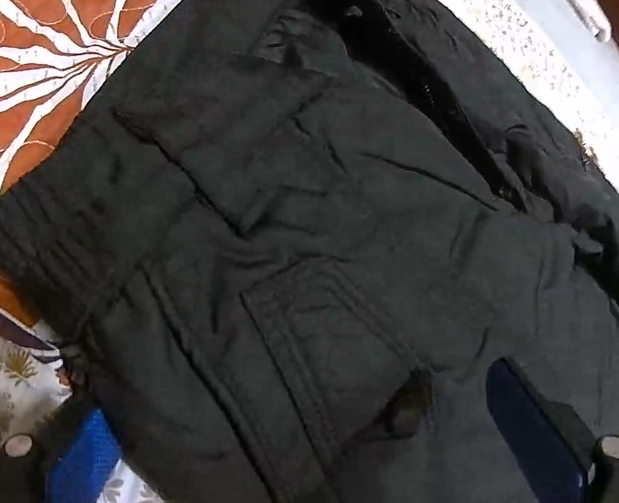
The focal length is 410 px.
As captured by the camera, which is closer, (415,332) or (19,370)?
(19,370)

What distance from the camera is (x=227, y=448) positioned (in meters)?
0.09

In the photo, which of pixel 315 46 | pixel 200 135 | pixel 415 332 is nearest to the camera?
pixel 200 135

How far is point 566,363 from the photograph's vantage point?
0.17 metres

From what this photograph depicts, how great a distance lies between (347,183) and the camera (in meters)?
0.13

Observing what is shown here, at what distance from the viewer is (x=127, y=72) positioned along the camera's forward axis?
0.10 meters

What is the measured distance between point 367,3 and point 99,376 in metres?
0.18

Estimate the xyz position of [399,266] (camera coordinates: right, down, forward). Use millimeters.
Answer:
(29, 5, 131)

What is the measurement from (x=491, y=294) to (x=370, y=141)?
7.8 centimetres

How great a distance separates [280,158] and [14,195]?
74 millimetres

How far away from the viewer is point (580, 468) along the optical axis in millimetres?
59

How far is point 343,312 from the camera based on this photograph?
0.11 metres

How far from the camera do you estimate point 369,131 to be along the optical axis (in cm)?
14.6

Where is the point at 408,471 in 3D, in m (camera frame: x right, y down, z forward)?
(0.030, 0.067, 0.109)

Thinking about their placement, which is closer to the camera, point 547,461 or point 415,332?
point 547,461

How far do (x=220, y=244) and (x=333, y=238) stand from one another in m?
0.04

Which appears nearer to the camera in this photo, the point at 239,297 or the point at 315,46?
the point at 239,297

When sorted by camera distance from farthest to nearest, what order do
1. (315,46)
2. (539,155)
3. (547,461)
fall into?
(539,155) → (315,46) → (547,461)

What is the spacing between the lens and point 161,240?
3.60 inches

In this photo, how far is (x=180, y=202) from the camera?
9.4 cm

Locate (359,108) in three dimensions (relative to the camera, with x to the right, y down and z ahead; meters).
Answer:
(0.019, -0.054, 0.148)
